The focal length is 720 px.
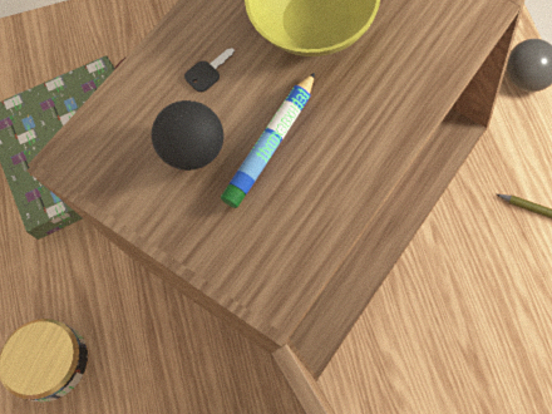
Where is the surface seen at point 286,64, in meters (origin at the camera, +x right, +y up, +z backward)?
(0.010, 0.127, -0.645)

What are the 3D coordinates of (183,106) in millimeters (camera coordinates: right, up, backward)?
(-71, 79, -583)

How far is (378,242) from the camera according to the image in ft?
2.749

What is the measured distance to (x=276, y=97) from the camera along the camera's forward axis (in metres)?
0.635

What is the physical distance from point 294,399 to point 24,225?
0.369 m

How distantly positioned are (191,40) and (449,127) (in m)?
0.360

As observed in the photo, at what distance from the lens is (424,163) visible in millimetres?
863

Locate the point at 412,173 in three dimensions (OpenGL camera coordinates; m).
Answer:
(0.164, 0.040, -0.861)

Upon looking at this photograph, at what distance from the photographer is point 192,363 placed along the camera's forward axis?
83.2 centimetres

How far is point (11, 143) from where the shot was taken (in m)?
0.925

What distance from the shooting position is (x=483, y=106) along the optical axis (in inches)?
32.57

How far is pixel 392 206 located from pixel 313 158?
266mm

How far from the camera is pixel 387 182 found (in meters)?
0.593

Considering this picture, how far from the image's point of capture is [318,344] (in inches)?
31.83

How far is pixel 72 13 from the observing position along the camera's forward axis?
3.350 feet
